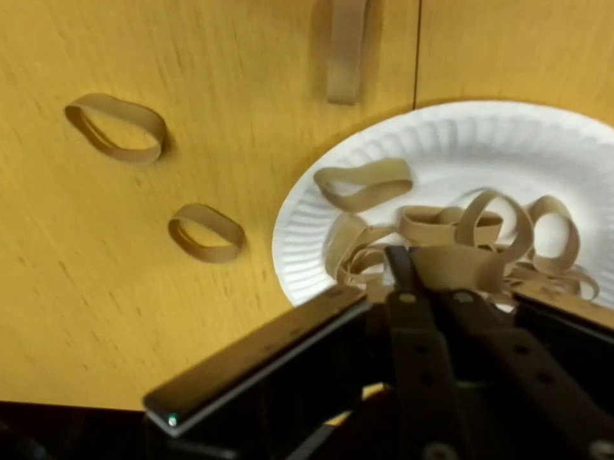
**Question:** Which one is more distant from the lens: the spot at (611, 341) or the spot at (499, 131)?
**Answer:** the spot at (499, 131)

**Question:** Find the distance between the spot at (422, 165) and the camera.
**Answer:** about 24.0 cm

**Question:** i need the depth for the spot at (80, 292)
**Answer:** about 38.2 cm

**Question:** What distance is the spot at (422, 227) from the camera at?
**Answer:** about 25.7 cm

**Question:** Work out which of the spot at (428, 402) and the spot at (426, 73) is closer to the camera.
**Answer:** the spot at (428, 402)

